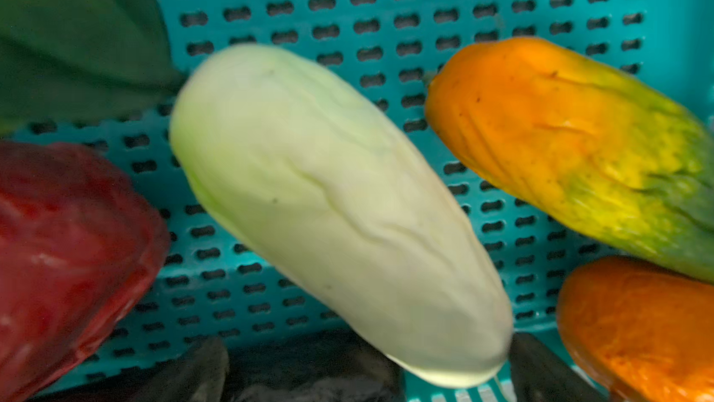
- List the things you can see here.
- There is a pale green elongated object, an orange and green one, an orange one, a shiny red one, something dark green in a corner, dark shapes at the bottom edge and a teal slotted basket.
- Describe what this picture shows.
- A close-up looks down on several colourful, wrinkled, vegetable-like objects in a teal basket with slotted holes.
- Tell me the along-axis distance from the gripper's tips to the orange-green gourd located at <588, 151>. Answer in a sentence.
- The axial distance from the jaws to the orange-green gourd located at <588, 151> is 0.009 m.
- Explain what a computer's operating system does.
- It manages the computer's hardware and provides the services that other programs need to run.
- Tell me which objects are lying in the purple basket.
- The basket is teal rather than purple, and it holds pale green, orange-green, orange and red vegetable-like objects.
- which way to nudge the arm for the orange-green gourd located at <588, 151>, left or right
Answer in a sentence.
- Aligning the TCP with the orange-green gourd located at <588, 151> requires a shift to the right.
